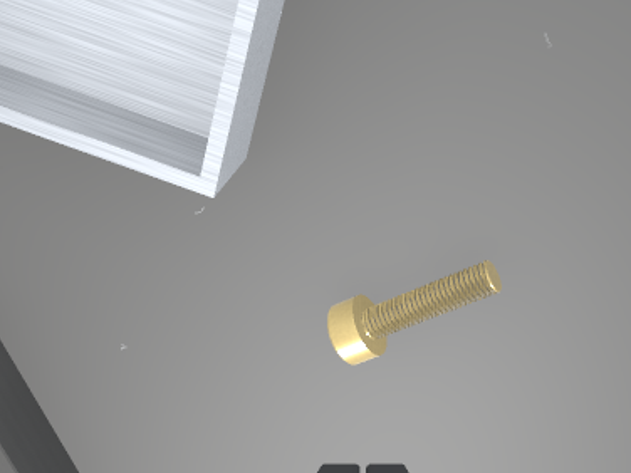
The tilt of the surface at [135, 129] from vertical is 0 deg.
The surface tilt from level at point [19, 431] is 90 deg.
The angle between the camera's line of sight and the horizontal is 57 deg.
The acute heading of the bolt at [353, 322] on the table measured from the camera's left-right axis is 33 deg.
